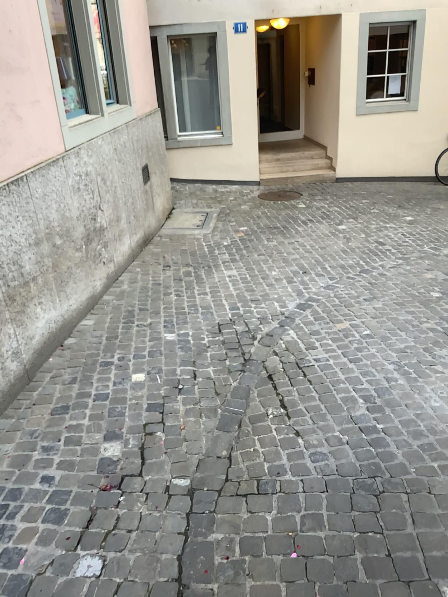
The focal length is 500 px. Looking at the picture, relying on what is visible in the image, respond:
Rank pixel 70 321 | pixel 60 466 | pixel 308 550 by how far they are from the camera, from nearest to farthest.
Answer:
pixel 308 550, pixel 60 466, pixel 70 321

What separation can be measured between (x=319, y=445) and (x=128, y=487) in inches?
36.2

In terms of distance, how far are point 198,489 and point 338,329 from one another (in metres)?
1.89

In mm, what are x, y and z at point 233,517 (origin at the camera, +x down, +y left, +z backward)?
(917, -42, -2027)

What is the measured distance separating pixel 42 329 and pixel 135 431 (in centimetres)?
103

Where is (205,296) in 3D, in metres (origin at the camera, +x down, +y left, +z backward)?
(0.04, 0.16, -4.41)

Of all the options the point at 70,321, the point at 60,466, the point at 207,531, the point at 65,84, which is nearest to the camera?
the point at 207,531

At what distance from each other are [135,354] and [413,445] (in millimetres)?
1863

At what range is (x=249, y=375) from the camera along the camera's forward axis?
3137mm

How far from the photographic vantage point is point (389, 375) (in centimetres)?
300

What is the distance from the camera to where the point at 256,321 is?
153 inches

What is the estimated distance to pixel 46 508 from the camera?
210cm

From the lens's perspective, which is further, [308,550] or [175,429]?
[175,429]

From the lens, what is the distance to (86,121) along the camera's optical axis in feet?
14.9

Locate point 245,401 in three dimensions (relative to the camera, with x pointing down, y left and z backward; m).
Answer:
(0.63, -0.13, -2.87)

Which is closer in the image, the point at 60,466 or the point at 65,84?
the point at 60,466

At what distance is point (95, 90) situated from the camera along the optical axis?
4820 millimetres

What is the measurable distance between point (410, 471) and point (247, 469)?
72cm

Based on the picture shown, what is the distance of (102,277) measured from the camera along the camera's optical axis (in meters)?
4.47

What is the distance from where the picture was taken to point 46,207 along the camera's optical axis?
339cm

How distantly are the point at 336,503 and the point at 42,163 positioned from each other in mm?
2771

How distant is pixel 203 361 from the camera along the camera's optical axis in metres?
3.33

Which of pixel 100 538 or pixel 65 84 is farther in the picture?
pixel 65 84
